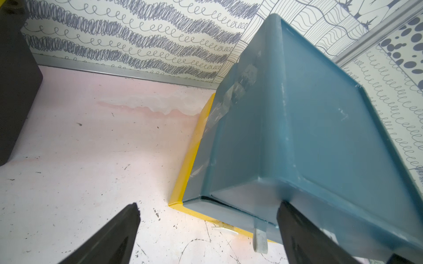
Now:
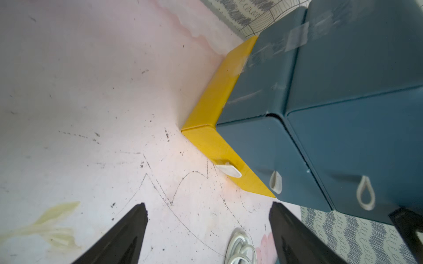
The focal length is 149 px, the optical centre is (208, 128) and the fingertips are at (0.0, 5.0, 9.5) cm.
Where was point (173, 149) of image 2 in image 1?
[165, 226]
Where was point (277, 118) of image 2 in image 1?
[208, 199]
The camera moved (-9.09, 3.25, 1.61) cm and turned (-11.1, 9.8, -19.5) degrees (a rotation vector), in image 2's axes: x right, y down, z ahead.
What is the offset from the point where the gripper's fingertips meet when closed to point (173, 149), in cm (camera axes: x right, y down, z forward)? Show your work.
Same point in image 1: (165, 226)
Lens distortion: small
Without the rotation = (165, 226) rotated by (11.1, -9.8, 19.5) degrees = (116, 172)
Shift in x = 116 − 173 = -57 px
Pixels from centre = 116 − 208 = -92 px
Depth = (focal length × move right − pixels from centre × move ahead) ÷ shift = (149 × (-9.09) − (-92) × 1.61) ÷ (-57) = (-1354.41 − (-148.12)) ÷ (-57) = -1206.29 ÷ (-57) = 21.2 cm
Right of the camera ≈ -5.0 cm
Down from the camera ≈ 2.8 cm
From the fingertips = (right, down, depth) − fingertips = (-5.0, 2.8, 21.2) − (0.0, 5.0, 9.5) = (-5.0, -2.2, 11.7) cm
Would the fingertips close on that exact spot? no
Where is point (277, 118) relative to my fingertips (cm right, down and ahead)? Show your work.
Same point in image 1: (208, 199)
Lens distortion: small
Without the rotation = (208, 199) rotated by (11.1, -9.8, 19.5) degrees = (165, 160)
Shift in x = 165 − 277 = -112 px
Pixels from centre = 165 − 208 = -43 px
Depth = (focal length × move right − pixels from centre × move ahead) ÷ shift = (149 × (-9.09) − (-43) × 1.61) ÷ (-112) = (-1354.41 − (-69.23)) ÷ (-112) = -1285.18 ÷ (-112) = 11.5 cm
Right of the camera = (x − centre x) × depth ÷ focal length = (277 − 208) × 11.5 ÷ 149 = 5.3 cm
Down from the camera = (y − centre y) × depth ÷ focal length = (118 − 128) × 11.5 ÷ 149 = -0.8 cm
From the fingertips = (right, down, depth) − fingertips = (5.3, -0.8, 11.5) − (0.0, 5.0, 9.5) = (5.3, -5.8, 2.0) cm
Would the fingertips close on that exact spot? no
